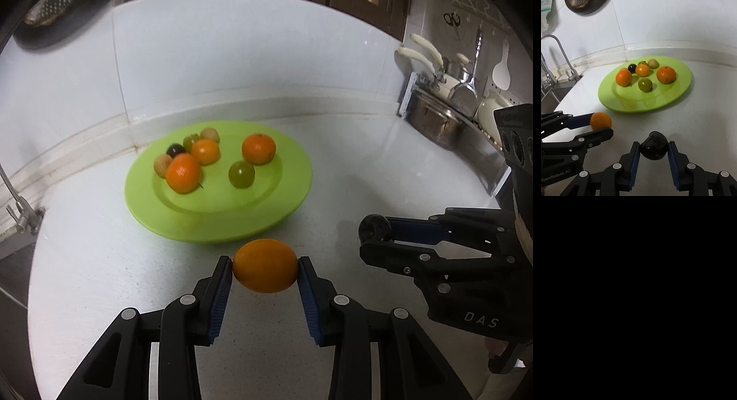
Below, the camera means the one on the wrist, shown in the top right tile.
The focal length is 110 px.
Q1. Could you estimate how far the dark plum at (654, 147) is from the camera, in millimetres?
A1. It's roughly 107 mm from the lens.

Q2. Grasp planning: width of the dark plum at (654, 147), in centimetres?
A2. It measures about 2.5 cm.

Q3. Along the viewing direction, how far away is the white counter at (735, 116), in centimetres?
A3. Roughly 16.6 cm.

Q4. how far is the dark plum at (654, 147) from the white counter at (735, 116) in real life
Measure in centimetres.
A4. 16.0 cm or so.

